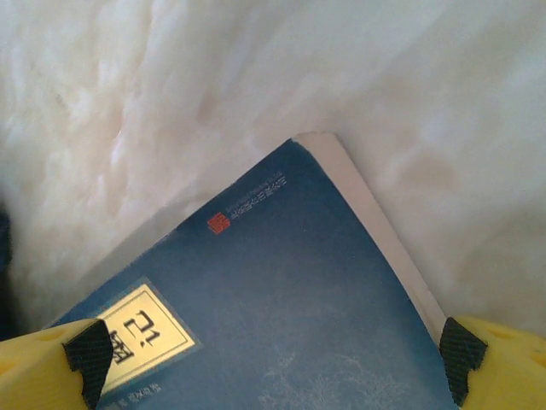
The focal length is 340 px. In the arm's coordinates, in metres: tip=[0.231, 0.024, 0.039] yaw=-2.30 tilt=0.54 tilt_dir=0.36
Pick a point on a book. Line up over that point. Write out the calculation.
Book: at (285, 298)
Spot straight below the gripper: (295, 313)
Error right in the picture ≈ -0.003 m
Error up in the picture ≈ 0.004 m
Picture right, in the arm's axes = (cos(yaw), sin(yaw)) = (cos(-2.30), sin(-2.30)) = (-0.666, -0.746)
Picture up, in the arm's axes = (-sin(yaw), cos(yaw)) = (0.746, -0.666)
Move = error right · picture right + error up · picture up = -0.003 · (-0.666, -0.746) + 0.004 · (0.746, -0.666) = (0.005, 0.000) m
New position = tip + move = (0.231, 0.024) + (0.005, 0.000) = (0.236, 0.024) m
Length of the move = √(0.005² + 0.000²) = 0.005 m
Lined up already (within 0.02 m)? 0.005 < 0.02, so yes
